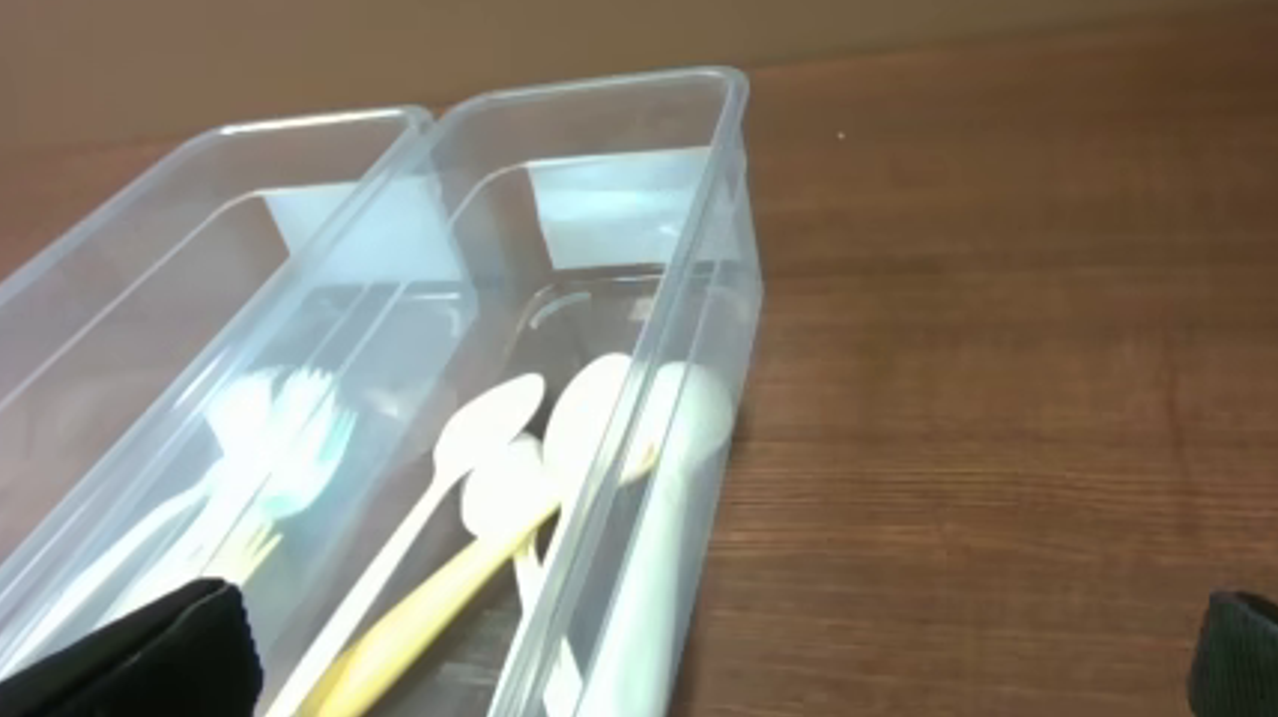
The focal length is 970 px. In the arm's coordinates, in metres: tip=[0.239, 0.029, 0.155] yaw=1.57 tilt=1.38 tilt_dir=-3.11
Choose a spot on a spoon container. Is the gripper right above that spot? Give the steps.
Spoon container: pixel (703, 342)
Spot straight below the gripper: below the picture
Gap right in the picture: about -0.029 m
Gap up in the picture: about 0.188 m
Picture right, in the arm's axes = (cos(yaw), sin(yaw)) = (cos(1.57), sin(1.57)) = (0.001, 1.000)
Picture up, in the arm's axes = (-sin(yaw), cos(yaw)) = (-1.000, 0.001)
Move = gap right * picture right + gap up * picture up = -0.029 * (0.001, 1.000) + 0.188 * (-1.000, 0.001) = (-0.188, -0.029) m
Target = tip + move = (0.239, 0.029) + (-0.188, -0.029) = (0.051, 0.000) m
Distance to move = sqrt((-0.188)^2 + (-0.029)^2) = 0.190 m
Lined up (within 0.02 m)? 0.190 >= 0.02, so no
